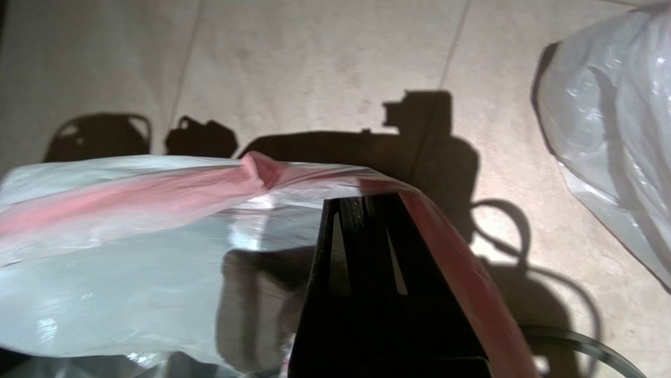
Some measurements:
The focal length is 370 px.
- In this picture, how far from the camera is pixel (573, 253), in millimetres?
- 371 mm
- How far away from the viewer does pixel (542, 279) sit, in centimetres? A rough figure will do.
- 38 cm
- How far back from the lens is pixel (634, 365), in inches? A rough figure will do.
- 14 in
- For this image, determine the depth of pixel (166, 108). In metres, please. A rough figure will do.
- 0.45 m
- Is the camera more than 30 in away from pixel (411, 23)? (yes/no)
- no
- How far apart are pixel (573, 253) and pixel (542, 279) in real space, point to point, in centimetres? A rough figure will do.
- 4 cm
